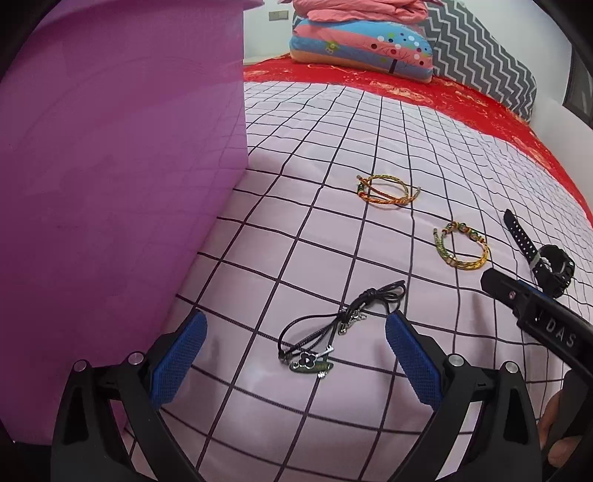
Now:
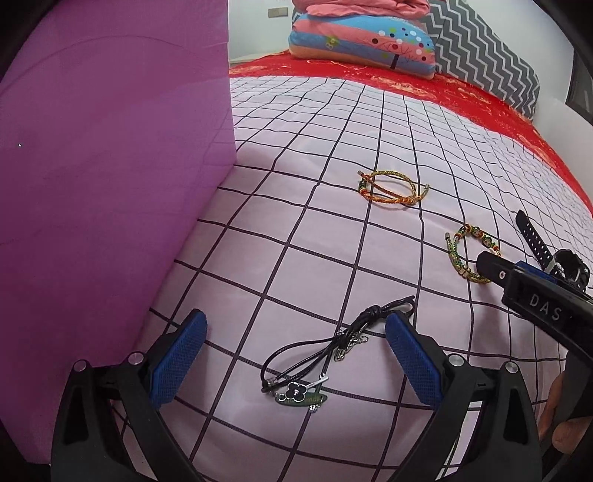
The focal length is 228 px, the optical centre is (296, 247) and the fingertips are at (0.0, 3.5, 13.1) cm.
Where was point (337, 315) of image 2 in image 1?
[339, 297]
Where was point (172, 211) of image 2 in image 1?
[191, 210]
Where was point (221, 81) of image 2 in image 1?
[230, 86]
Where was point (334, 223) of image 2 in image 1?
[336, 220]
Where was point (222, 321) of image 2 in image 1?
[242, 302]
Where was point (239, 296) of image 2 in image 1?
[258, 280]
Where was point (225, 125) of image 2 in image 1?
[236, 131]
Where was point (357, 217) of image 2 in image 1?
[356, 215]
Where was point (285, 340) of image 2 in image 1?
[297, 315]
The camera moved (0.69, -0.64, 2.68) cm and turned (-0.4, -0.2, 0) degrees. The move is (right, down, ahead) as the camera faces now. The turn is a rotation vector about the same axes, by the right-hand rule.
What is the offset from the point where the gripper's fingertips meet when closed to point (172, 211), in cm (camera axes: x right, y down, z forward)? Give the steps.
In image 1: (191, 210)
Lens distortion: too large to triangulate
Depth ≈ 12.9 cm
Right of the camera ≈ -7.9 cm
Down from the camera ≈ -2.3 cm
From the fingertips = (right, down, depth) - fingertips = (-7.9, -2.3, 12.9) - (0.0, 3.5, 13.1) = (-7.9, -5.8, -0.2) cm
If I closed now, would that point be between the fingertips? no
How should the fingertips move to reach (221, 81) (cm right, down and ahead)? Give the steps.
In image 1: (230, 86)
Lens distortion: too large to triangulate
Depth ≈ 12.9 cm
Right of the camera ≈ -5.6 cm
Down from the camera ≈ -12.4 cm
From the fingertips = (right, down, depth) - fingertips = (-5.6, -12.4, 12.9) - (0.0, 3.5, 13.1) = (-5.6, -15.9, -0.2) cm
If I closed now, would that point be between the fingertips? no
